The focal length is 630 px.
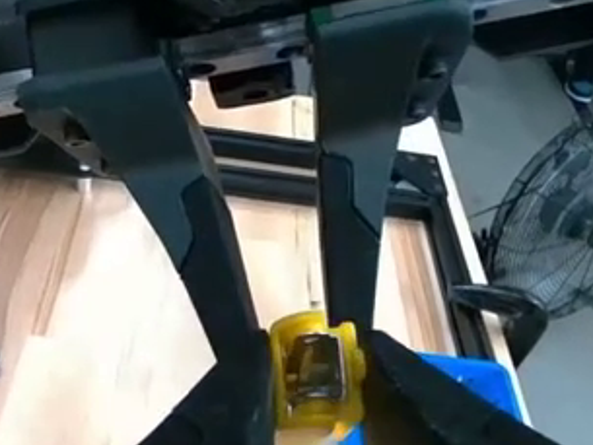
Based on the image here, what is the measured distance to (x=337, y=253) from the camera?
12.5 centimetres

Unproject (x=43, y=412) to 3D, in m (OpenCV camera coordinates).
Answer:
(-0.161, 0.121, 0.385)

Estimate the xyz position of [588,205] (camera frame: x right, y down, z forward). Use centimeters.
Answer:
(71.1, -4.2, 156.8)

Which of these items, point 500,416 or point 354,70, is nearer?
point 500,416

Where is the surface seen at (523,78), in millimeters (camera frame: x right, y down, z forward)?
(1043, -661, 2962)

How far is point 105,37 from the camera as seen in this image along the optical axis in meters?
0.120

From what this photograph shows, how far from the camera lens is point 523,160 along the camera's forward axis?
242.5 centimetres

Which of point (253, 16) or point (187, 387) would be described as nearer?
point (253, 16)

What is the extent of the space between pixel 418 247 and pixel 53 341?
324 mm

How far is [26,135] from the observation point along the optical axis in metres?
0.165

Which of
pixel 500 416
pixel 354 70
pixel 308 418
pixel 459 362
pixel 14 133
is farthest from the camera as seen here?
pixel 459 362

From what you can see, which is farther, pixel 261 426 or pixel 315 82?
pixel 315 82

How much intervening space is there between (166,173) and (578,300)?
5.955 feet

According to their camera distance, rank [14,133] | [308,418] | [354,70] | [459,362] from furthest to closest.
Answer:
[459,362], [14,133], [354,70], [308,418]

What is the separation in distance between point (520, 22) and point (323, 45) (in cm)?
6.1

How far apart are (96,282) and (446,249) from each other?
0.303 m

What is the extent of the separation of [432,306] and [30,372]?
0.317 m

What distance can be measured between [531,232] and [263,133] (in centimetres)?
107.5

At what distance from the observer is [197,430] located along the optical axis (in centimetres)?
6.7

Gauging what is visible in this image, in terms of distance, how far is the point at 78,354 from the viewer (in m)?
0.421

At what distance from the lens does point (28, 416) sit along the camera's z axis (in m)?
0.381

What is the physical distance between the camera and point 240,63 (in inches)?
5.61

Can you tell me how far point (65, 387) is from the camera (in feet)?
1.316
